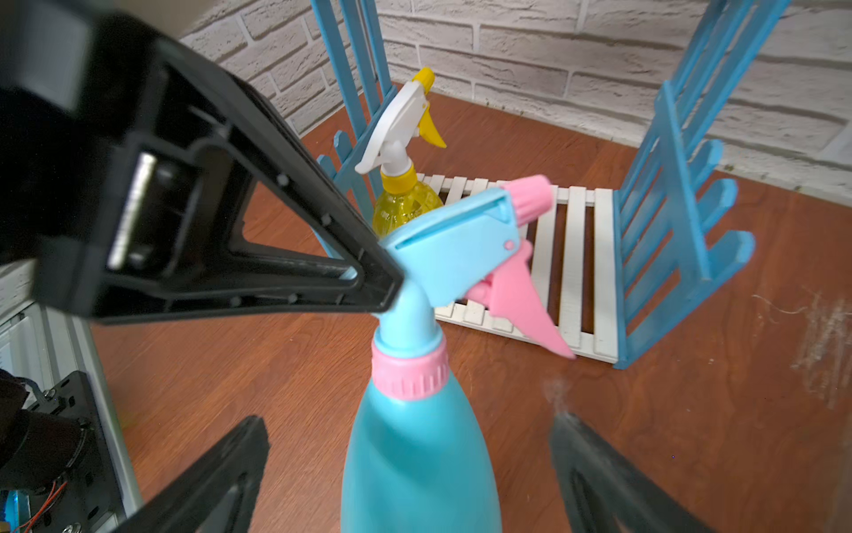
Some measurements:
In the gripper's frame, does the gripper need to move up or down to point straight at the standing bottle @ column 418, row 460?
Down.
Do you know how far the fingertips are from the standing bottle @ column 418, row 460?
0.030 metres.
